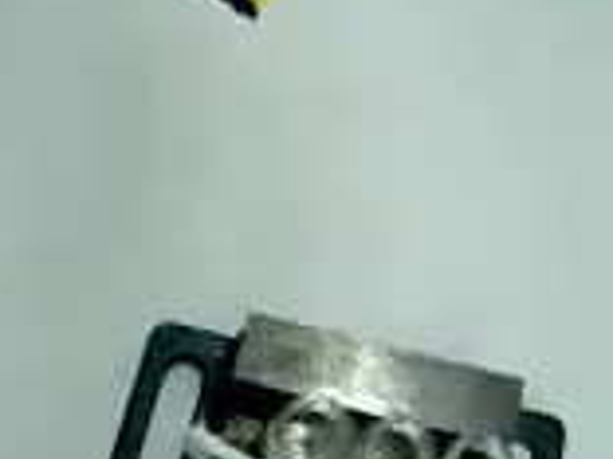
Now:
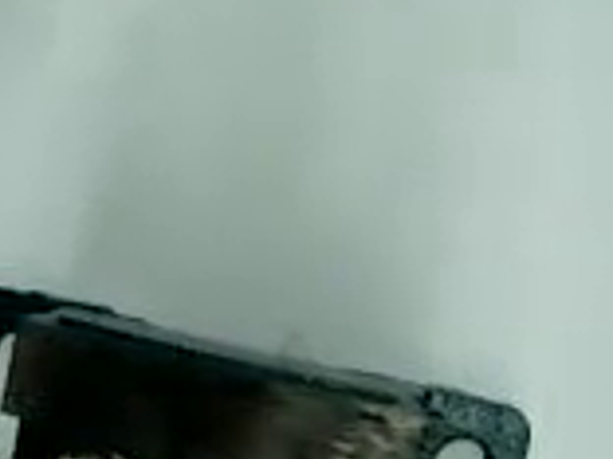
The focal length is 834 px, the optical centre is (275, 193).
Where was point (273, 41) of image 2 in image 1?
[375, 172]
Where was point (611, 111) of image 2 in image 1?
[598, 231]
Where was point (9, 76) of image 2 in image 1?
[180, 176]
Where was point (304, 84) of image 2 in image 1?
[397, 202]
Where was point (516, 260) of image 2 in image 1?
[543, 324]
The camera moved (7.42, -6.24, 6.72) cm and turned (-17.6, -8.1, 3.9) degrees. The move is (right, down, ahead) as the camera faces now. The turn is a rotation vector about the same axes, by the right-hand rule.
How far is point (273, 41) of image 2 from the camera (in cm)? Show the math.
Match in image 1: (375, 172)
Lens distortion: small
Without the rotation = (375, 172) rotated by (17.6, 8.1, -3.9) degrees = (497, -112)
Shift in x = 497 − 273 = 224 px
Pixels from centre = 497 − 275 = 222 px
Depth = (focal length × move right − pixels from centre × move ahead) / shift = (834 × 7.42 − 222 × 6.72) / 224 = (6188.28 − 1491.84) / 224 = 4696.44 / 224 = 21.0 cm
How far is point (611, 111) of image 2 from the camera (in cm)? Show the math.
Match in image 1: (598, 231)
Lens distortion: too large to triangulate
Depth ≈ 20.0 cm
